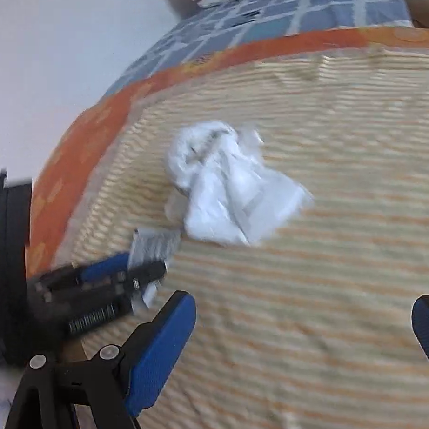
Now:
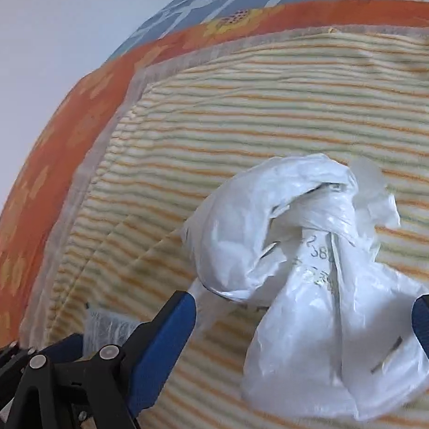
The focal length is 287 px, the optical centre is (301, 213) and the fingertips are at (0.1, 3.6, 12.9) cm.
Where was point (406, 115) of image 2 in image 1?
[293, 104]
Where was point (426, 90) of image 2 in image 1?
[309, 88]
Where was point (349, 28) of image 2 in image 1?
[275, 59]
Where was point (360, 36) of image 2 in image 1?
[277, 64]
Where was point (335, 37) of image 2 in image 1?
[262, 67]
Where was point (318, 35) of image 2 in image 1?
[253, 66]
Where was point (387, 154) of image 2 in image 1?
[277, 125]
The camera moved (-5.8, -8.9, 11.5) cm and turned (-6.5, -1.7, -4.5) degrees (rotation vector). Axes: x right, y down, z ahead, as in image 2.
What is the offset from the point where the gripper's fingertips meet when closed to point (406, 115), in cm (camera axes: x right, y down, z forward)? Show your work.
Match in image 1: (293, 104)
Lens distortion: too large to triangulate
Estimated depth ≈ 17.0 cm
Right of the camera ≈ 6.8 cm
Down from the camera ≈ -6.4 cm
From the fingertips = (right, down, depth) - fingertips = (6.8, -6.4, 17.0) - (0.1, 3.6, 12.9) = (6.7, -10.0, 4.1) cm
If I closed now, would that point be between the fingertips? no
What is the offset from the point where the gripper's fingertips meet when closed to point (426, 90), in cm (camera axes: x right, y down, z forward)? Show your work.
Match in image 1: (309, 88)
Lens distortion: too large to triangulate
Estimated depth ≈ 17.6 cm
Right of the camera ≈ 8.8 cm
Down from the camera ≈ -8.7 cm
From the fingertips = (right, down, depth) - fingertips = (8.8, -8.7, 17.6) - (0.1, 3.6, 12.9) = (8.7, -12.3, 4.7) cm
If I closed now, would that point be between the fingertips? no
